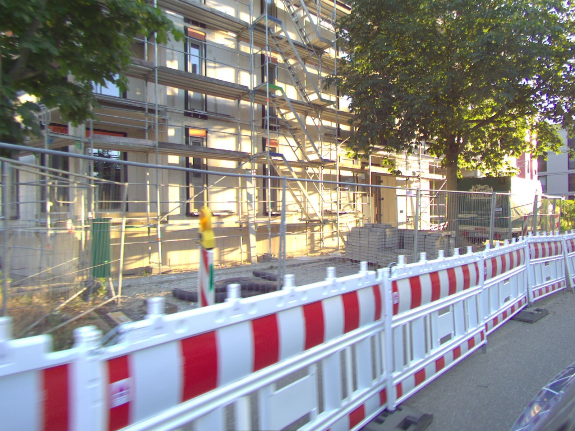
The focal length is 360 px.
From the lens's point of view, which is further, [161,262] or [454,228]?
[454,228]

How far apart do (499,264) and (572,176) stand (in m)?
58.7

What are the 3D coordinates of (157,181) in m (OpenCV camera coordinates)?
(-4.20, -1.05, 11.30)

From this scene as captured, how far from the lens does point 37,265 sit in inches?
350

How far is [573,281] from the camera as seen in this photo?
7.38 m

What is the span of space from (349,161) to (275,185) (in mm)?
4569

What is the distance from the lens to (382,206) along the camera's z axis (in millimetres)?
19407

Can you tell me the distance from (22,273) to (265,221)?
7061 mm

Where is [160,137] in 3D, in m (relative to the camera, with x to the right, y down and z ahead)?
(-4.00, -2.37, 11.05)

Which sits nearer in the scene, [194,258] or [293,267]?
[293,267]

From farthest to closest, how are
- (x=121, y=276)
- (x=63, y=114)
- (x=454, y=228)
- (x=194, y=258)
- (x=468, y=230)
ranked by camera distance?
(x=468, y=230)
(x=454, y=228)
(x=194, y=258)
(x=121, y=276)
(x=63, y=114)

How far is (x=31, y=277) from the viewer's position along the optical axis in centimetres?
930

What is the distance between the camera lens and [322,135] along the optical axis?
1216 cm

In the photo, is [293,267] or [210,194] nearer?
[293,267]

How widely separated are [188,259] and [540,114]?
13.1 m

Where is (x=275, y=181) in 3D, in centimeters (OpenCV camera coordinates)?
(-45, -122, 1336)

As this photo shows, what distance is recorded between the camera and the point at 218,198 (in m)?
11.7

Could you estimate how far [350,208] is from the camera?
16.2m

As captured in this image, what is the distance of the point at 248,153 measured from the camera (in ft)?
36.6

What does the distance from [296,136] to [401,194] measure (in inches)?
300

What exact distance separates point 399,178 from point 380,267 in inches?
398

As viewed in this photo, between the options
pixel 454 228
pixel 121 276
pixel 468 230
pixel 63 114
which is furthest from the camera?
pixel 468 230

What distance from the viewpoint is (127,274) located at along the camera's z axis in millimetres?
9598
